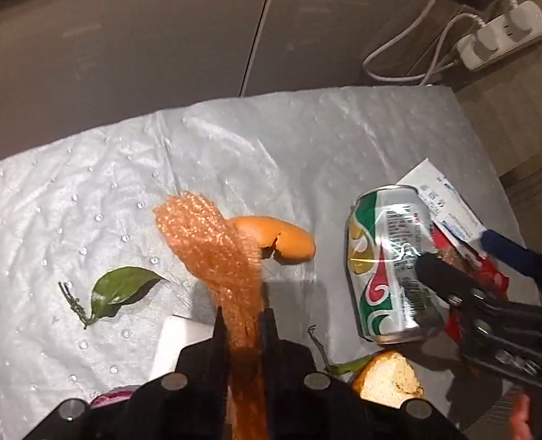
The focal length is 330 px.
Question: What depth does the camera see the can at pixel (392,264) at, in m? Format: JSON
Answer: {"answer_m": 0.216}

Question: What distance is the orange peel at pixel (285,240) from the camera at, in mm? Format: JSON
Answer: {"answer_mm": 218}

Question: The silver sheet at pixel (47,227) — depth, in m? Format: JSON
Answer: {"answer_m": 0.209}

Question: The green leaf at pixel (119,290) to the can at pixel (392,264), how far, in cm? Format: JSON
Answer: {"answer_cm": 18.6}

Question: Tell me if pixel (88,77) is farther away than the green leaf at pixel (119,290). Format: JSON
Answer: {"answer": true}

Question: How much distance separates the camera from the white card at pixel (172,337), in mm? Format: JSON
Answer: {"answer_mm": 193}

